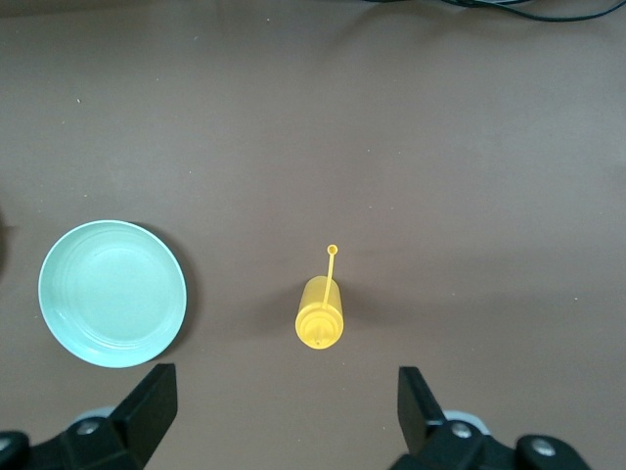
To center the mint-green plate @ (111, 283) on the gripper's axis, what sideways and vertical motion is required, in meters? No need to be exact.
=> Shift 0.26 meters left and 0.04 meters down.
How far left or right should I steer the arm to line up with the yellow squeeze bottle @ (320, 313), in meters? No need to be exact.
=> That's 0.02 meters right.
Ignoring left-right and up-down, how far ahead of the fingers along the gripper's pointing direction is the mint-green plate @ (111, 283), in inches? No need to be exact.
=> It's 14 inches.
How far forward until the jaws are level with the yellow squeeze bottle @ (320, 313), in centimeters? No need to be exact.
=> Something like 20 centimeters.
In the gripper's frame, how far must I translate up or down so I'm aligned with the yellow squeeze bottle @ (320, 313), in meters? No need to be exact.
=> Move the gripper 0.04 meters down.
